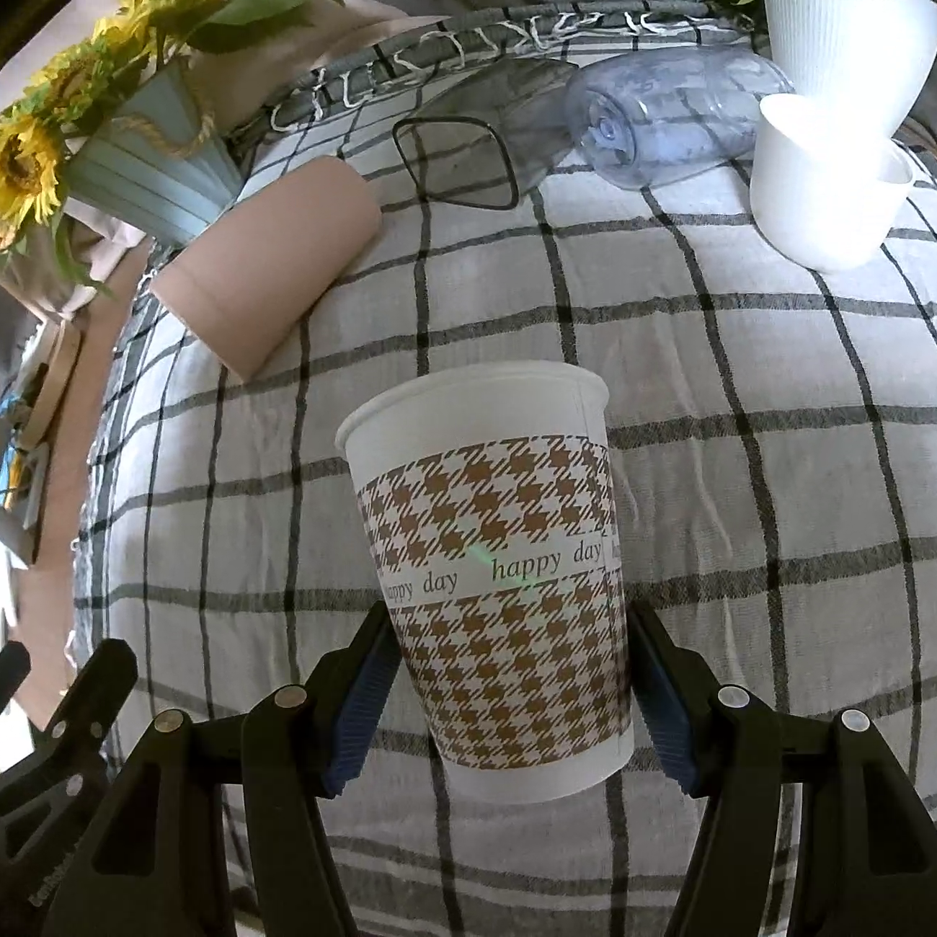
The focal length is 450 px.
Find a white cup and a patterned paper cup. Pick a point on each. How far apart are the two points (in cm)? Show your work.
White cup: pixel (829, 187), depth ≈ 9.4 cm
Patterned paper cup: pixel (481, 476), depth ≈ 8.1 cm
Offset across the image ≈ 15.5 cm
Depth offset = 9.4 - 8.1 = 1.3 cm
Distance = sqrt(offset across the image^2 + depth offset^2) = sqrt(15.5^2 + 1.3^2) = 15.6 cm
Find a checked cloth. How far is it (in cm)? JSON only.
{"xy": [846, 483], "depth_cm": 11.9}
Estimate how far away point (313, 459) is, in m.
0.169
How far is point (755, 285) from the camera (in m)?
0.144
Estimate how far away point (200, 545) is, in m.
0.175
